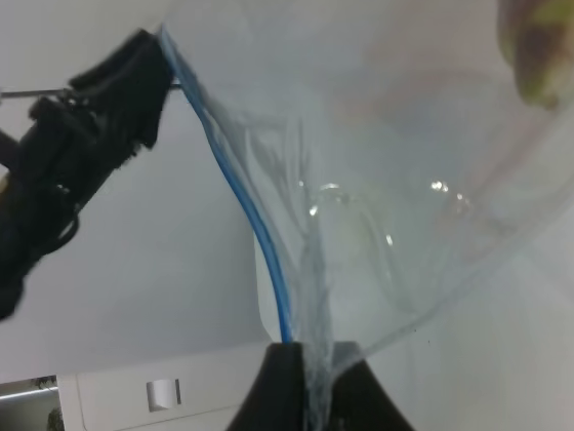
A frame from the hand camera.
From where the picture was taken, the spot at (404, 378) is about 44cm away.
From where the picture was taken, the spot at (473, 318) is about 36cm away.
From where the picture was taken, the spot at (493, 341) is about 34cm away.
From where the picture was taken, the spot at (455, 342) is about 38cm away.
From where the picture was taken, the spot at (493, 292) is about 34cm away.
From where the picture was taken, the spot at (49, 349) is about 93cm away.
